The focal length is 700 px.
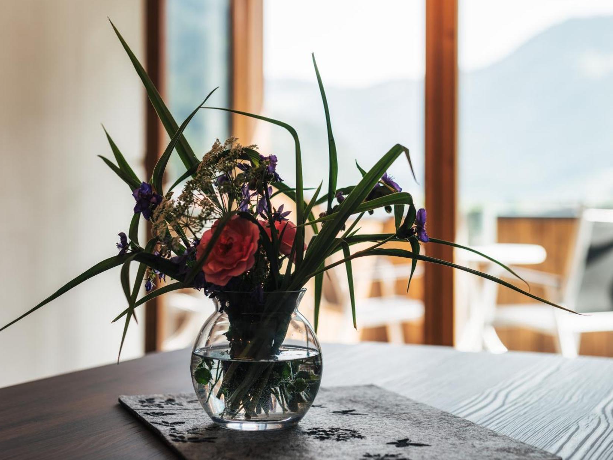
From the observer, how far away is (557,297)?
382cm

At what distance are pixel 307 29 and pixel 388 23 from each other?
1.52ft

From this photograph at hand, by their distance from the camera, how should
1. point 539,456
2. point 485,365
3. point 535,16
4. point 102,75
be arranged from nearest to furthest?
1. point 539,456
2. point 485,365
3. point 102,75
4. point 535,16

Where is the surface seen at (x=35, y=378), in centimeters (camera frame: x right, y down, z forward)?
(-118, 64, 307)

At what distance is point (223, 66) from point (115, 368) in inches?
110

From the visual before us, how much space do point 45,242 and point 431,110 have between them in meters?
1.73

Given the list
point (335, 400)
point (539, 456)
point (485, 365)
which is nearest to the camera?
point (539, 456)

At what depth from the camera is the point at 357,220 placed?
0.87m

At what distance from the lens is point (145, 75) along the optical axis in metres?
0.82

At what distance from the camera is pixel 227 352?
31.7 inches

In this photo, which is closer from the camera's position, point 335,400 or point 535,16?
point 335,400

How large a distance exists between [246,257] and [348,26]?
351cm

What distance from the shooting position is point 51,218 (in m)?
3.07

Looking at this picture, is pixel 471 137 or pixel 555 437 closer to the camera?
pixel 555 437

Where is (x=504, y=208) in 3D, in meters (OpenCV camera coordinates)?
(1.24, -0.14, 4.38)

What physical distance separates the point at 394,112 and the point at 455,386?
3246 mm

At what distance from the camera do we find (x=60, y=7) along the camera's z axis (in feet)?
10.2

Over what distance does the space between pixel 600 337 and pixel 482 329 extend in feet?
2.32

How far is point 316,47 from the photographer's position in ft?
13.5

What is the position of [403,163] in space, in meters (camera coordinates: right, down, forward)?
(0.55, -0.38, 4.01)

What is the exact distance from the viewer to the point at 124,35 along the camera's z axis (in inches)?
136

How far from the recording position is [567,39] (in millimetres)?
4374
